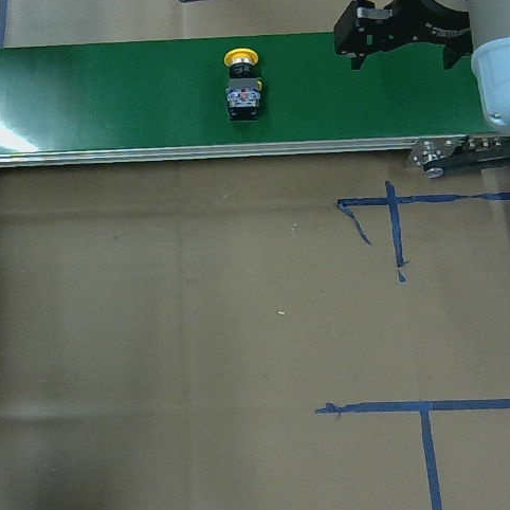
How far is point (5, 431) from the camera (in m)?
0.788
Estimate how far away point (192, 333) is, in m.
0.824
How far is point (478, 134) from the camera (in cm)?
83.3
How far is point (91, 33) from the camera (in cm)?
99.4
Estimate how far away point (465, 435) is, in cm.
76.5
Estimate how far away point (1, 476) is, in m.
0.771
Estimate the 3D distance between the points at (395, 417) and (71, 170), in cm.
46.7
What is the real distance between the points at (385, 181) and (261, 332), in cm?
24.1
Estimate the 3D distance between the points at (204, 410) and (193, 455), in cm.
4.8
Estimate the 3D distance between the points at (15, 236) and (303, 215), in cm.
34.3
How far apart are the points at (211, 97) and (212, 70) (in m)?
0.039
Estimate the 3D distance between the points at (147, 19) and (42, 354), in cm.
47.4
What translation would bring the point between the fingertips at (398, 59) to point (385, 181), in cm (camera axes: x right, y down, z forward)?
2.8, 11.5, 13.8
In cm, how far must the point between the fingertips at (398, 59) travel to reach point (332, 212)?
20.3
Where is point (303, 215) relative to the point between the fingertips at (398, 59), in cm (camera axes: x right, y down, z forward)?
-7.3, 15.6, 12.6
